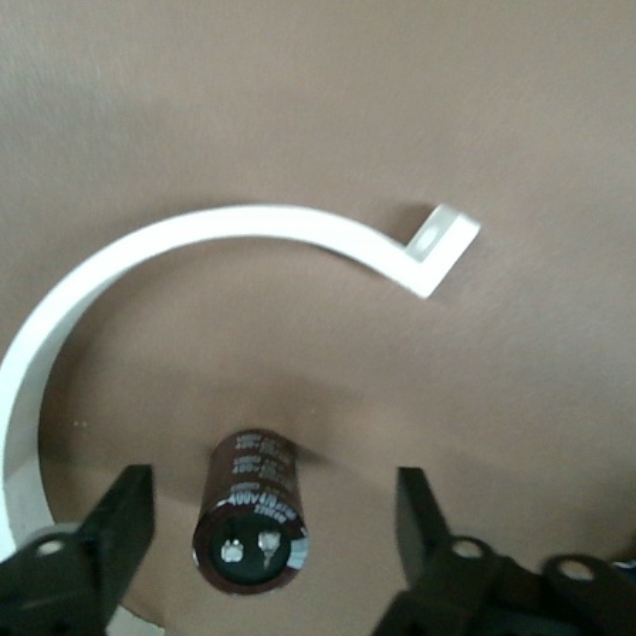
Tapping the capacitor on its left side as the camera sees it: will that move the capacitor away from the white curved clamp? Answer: yes
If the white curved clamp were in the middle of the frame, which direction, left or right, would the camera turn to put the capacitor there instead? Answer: right
